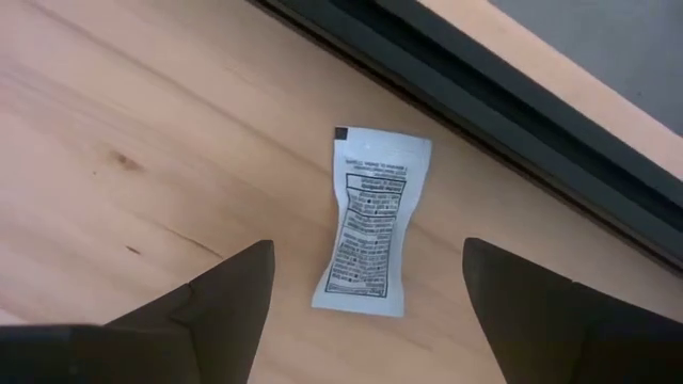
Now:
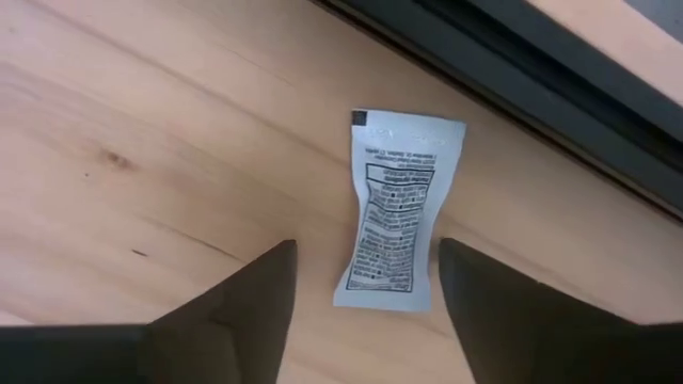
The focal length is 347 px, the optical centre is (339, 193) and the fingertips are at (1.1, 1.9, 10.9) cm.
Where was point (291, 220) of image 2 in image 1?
[278, 224]
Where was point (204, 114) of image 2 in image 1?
[204, 123]
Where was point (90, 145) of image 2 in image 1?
[102, 147]
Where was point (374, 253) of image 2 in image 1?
[352, 257]
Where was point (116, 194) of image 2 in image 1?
[119, 193]
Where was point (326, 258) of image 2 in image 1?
[306, 261]
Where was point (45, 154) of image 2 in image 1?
[59, 152]
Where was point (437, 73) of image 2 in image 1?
[407, 98]
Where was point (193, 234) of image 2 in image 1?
[186, 233]
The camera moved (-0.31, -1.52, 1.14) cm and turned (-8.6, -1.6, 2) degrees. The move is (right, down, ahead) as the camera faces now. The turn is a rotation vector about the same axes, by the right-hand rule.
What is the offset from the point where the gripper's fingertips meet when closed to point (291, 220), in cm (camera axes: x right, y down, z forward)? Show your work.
Match in image 1: (278, 224)
Lens distortion: small
Without the rotation = (278, 224) rotated by (8.6, 1.6, -2) degrees = (288, 174)
Disparity in y = 174 − 220 = -46 px
Pixels from centre = 174 − 193 = -19 px
Depth = (focal length × move down − pixels from centre × move ahead) ÷ disparity = (347 × (-1.52) − (-19) × 1.14) ÷ (-46) = (-527.44 − (-21.66)) ÷ (-46) = -505.78 ÷ (-46) = 11.0 cm
Right of the camera = (x − centre x) × depth ÷ focal length = (291 − 339) × 11.0 ÷ 347 = -1.5 cm
Down from the camera = (y − centre y) × depth ÷ focal length = (220 − 193) × 11.0 ÷ 347 = 0.9 cm
From the fingertips = (right, down, depth) − fingertips = (-1.5, 0.9, 11.0) − (1.1, 1.9, 10.9) = (-2.6, -1.0, 0.1) cm
Is that point where the fingertips would close? maybe
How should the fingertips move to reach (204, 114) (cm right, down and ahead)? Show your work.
Match in image 1: (204, 123)
Lens distortion: small
Without the rotation = (204, 123) rotated by (8.6, 1.6, -2) degrees = (206, 73)
Disparity in y = 73 − 114 = -41 px
Pixels from centre = 73 − 193 = -120 px
Depth = (focal length × move down − pixels from centre × move ahead) ÷ disparity = (347 × (-1.52) − (-120) × 1.14) ÷ (-41) = (-527.44 − (-136.8)) ÷ (-41) = -390.64 ÷ (-41) = 9.5 cm
Right of the camera = (x − centre x) × depth ÷ focal length = (204 − 339) × 9.5 ÷ 347 = -3.7 cm
Down from the camera = (y − centre y) × depth ÷ focal length = (114 − 193) × 9.5 ÷ 347 = -2.2 cm
From the fingertips = (right, down, depth) − fingertips = (-3.7, -2.2, 9.5) − (1.1, 1.9, 10.9) = (-4.8, -4.1, -1.4) cm
Is that point where the fingertips would close? no
